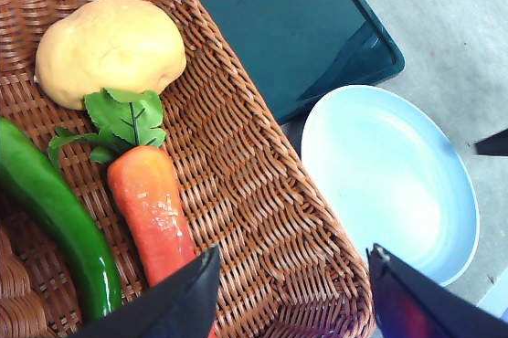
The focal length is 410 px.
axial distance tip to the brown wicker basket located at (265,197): 6 in.
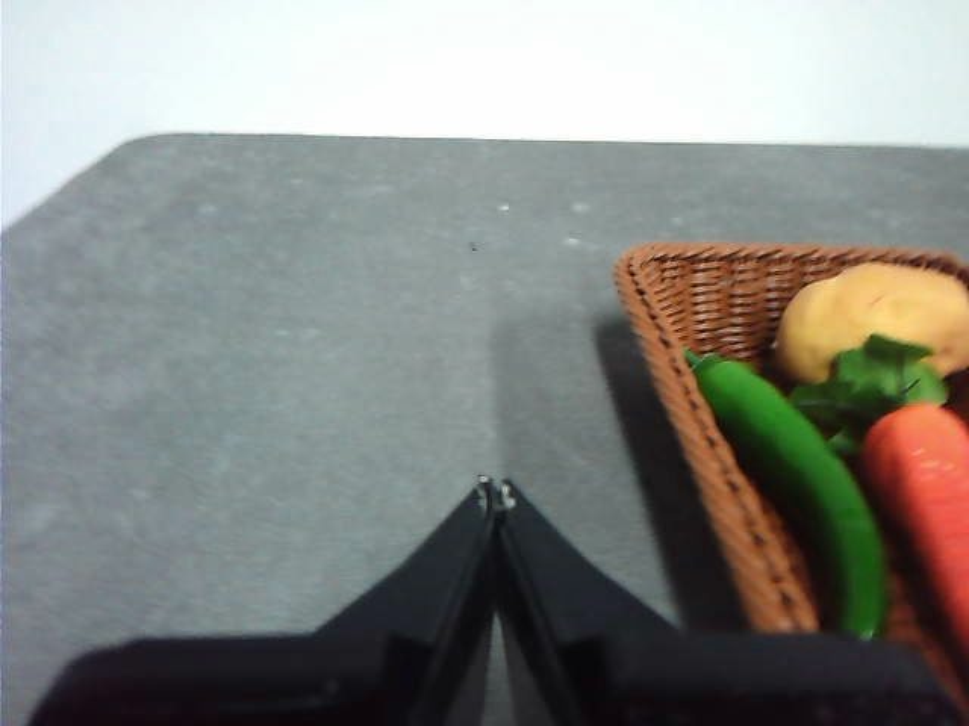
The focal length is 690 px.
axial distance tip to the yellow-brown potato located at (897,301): 7 in.
